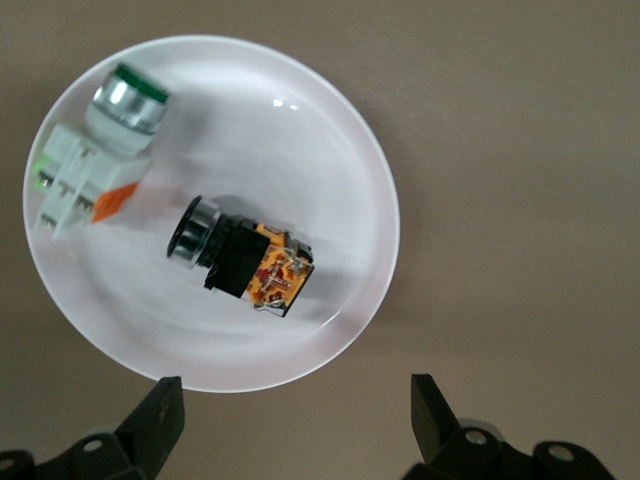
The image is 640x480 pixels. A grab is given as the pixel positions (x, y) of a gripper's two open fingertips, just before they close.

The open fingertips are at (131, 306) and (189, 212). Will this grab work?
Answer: No

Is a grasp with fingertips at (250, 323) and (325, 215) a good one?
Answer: Yes

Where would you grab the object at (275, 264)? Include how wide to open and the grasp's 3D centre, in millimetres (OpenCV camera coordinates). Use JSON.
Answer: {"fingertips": [[222, 295], [269, 202]], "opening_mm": 58, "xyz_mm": [-41, 5, 205]}

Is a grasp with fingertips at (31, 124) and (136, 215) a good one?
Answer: Yes

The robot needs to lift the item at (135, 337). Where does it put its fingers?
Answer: [[36, 105], [158, 191]]

